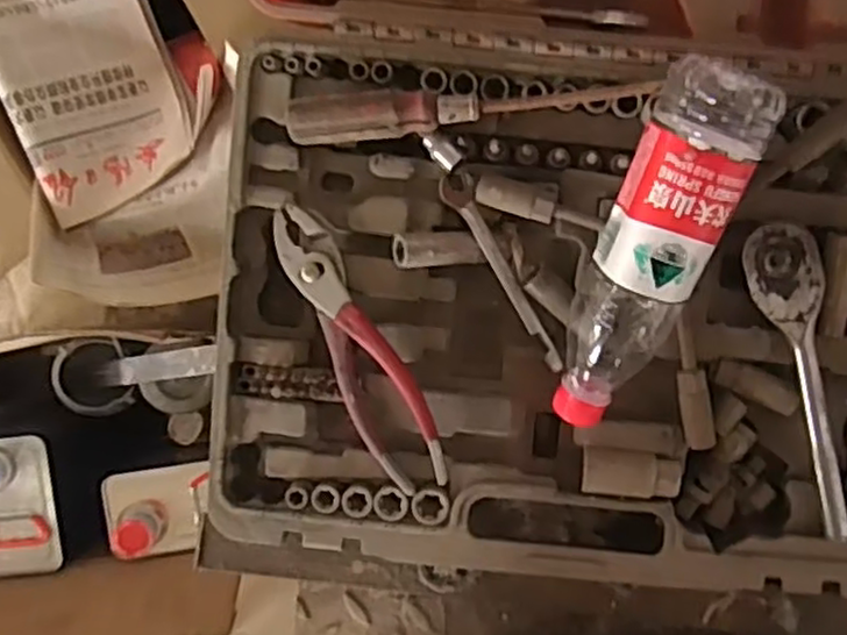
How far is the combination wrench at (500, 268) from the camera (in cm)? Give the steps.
Edges: (449, 174), (554, 373)
Actual size across the view ≈ 14.3 cm
Size in the image = √((554 − 449)² + (373 − 174)²) = 225 px
Focal length ≈ 810 px
Distance = focal length × actual size / size in the image = 810 × 14.3 / 225 = 51.5 cm
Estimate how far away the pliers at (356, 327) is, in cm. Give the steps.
Edges: (295, 204), (436, 484)
Actual size across the view ≈ 19.5 cm
Size in the image = √((436 − 295)² + (484 − 204)²) = 313 px
Distance = focal length × actual size / size in the image = 810 × 19.5 / 313 = 50.5 cm
